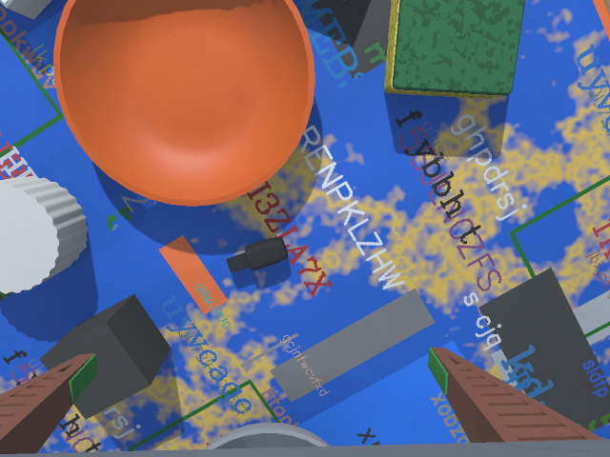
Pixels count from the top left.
### How far is the plug seen at column 259, row 255 to the cap seen at column 37, row 231?
112 mm

### Tell me the distance between the camera and the bowl seen at column 185, row 92.
234 mm

### What's the depth of the cube seen at column 117, row 352 in this frame?
226 mm

